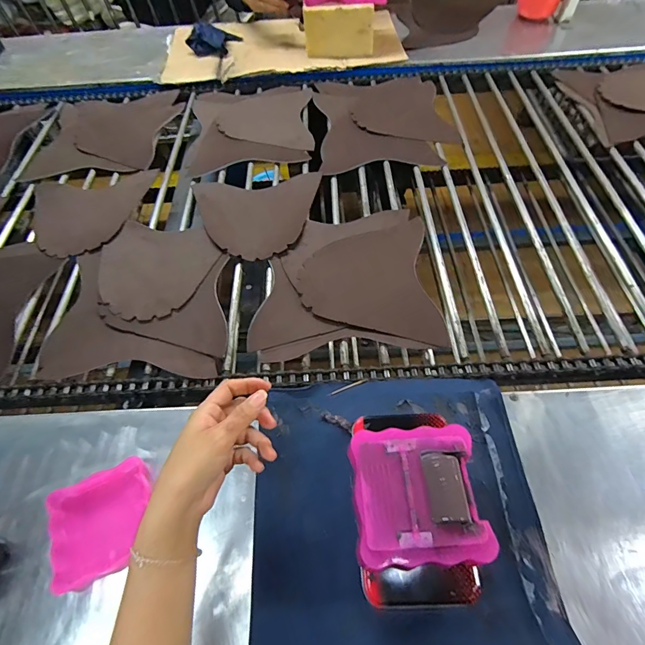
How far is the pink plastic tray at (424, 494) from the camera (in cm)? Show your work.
Edges: (424, 425), (424, 566)
Actual size ≈ 11.9 cm
Apparent size = 566 - 425 = 141 px
Focal length ≈ 390 px
Distance from the camera = focal length · actual size / apparent size = 390 · 11.9 / 141 = 32.9 cm
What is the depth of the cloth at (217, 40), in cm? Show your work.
Edges: (198, 22), (240, 42)
Actual size ≈ 12.7 cm
Apparent size = √((240 - 198)² + (42 - 22)²) = 47 px
Distance from the camera = focal length · actual size / apparent size = 390 · 12.7 / 47 = 105.4 cm
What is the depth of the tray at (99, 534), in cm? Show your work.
Edges: (140, 458), (54, 595)
Actual size ≈ 18.2 cm
Apparent size = √((140 - 54)² + (595 - 458)²) = 162 px
Distance from the camera = focal length · actual size / apparent size = 390 · 18.2 / 162 = 43.8 cm
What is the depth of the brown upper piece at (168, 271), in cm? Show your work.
Edges: (100, 256), (221, 256)
Actual size ≈ 20.8 cm
Apparent size = 221 - 100 = 121 px
Distance from the camera = focal length · actual size / apparent size = 390 · 20.8 / 121 = 67.0 cm
